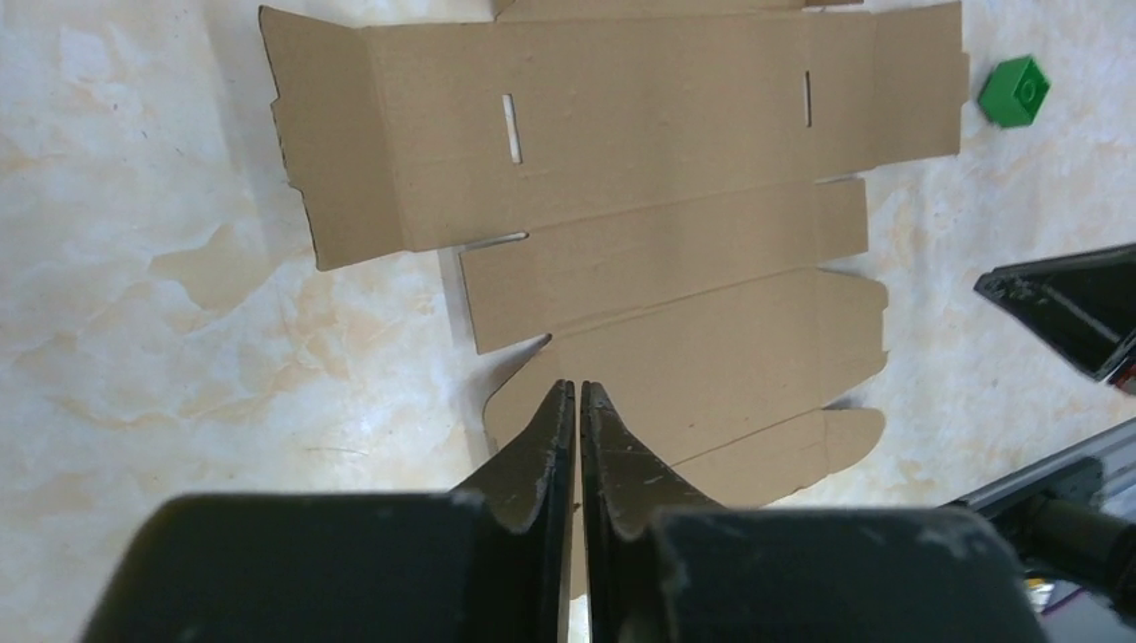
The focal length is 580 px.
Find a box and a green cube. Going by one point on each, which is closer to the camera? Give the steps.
Box: at (624, 127), depth ~ 27.9 cm
Green cube: at (1016, 90), depth ~ 37.1 cm
Compare the depths: 27.9 < 37.1
Closer: box
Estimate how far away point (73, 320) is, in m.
0.201
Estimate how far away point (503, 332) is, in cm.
26.9
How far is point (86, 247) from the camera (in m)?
0.200
